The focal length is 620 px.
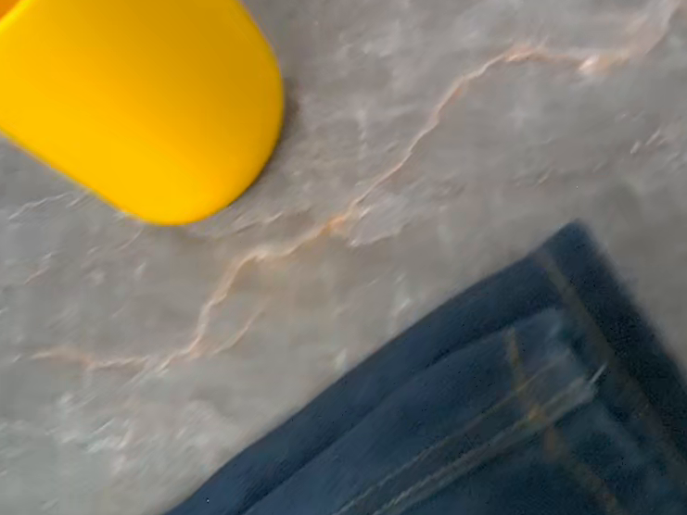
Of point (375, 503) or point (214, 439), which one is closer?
point (375, 503)

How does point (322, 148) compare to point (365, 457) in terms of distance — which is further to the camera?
point (322, 148)

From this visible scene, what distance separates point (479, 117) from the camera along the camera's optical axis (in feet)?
0.709

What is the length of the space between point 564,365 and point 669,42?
105mm

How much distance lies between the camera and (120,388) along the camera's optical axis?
0.784ft

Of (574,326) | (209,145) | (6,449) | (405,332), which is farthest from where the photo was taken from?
(6,449)

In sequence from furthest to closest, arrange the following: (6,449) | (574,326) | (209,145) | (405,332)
(6,449), (209,145), (405,332), (574,326)

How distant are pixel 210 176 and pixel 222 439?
0.280 ft

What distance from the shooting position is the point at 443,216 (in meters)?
0.208

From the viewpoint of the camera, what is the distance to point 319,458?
0.613 ft

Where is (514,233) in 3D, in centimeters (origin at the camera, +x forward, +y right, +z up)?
(19.5, 5.4, 0.6)

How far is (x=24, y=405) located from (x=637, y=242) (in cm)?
23.6

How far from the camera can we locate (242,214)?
24.4cm

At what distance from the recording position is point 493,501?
0.536 ft

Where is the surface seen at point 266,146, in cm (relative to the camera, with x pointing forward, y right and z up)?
(23.9, -2.8, 3.7)

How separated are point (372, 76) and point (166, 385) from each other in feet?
0.431

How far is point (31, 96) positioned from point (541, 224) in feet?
0.491

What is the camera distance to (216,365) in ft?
0.734

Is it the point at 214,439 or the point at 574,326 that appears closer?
the point at 574,326

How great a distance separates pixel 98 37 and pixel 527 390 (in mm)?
144

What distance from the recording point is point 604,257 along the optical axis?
0.181 metres

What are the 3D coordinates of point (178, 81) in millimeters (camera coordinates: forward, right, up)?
(200, -49, 48)

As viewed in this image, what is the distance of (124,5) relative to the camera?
0.179 m
